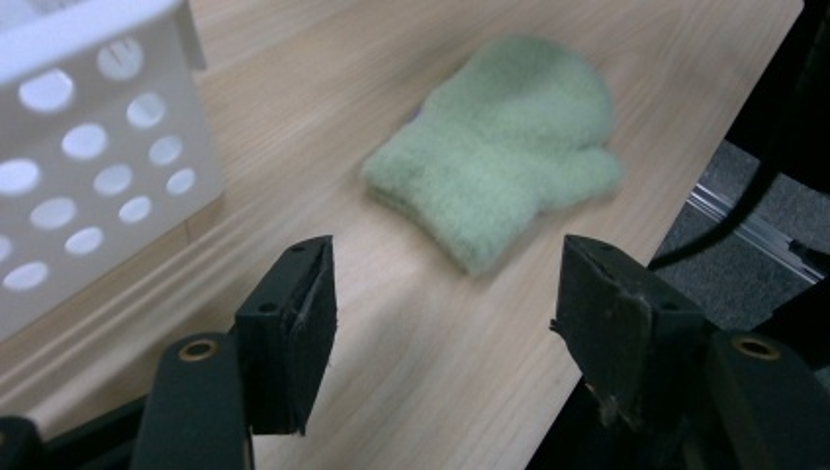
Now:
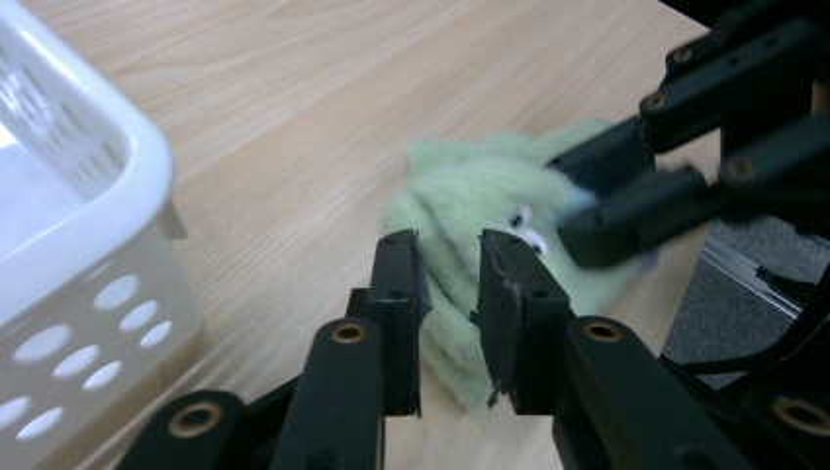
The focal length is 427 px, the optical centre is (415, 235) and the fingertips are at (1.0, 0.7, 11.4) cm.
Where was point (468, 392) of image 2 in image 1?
[472, 262]
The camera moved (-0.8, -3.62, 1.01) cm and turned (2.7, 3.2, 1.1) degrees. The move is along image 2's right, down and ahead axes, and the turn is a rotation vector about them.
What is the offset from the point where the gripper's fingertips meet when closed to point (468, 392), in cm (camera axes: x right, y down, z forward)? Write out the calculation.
Match in image 1: (472, 262)
Lens distortion: small
Corrected for the turn = (472, 262) rotated by (-2.7, -3.2, -1.1) degrees = (449, 281)
Shift in y = 281 - 392 = -111 px
Pixels from centre = 281 - 235 = 46 px
Depth = (focal length * move down - pixels from centre * move ahead) / shift = (427 * (-3.62) - 46 * 1.01) / (-111) = (-1545.74 - 46.46) / (-111) = -1592.2 / (-111) = 14.3 cm
Right of the camera = (x - centre x) * depth / focal length = (468 - 415) * 14.3 / 427 = 1.8 cm
Down from the camera = (y - centre y) * depth / focal length = (392 - 235) * 14.3 / 427 = 5.3 cm
Offset = (right, down, depth) - fingertips = (1.8, 5.3, 14.3) - (1.0, 0.7, 11.4) = (0.8, 4.6, 2.9) cm
If I closed now, would that point be between the fingertips? no
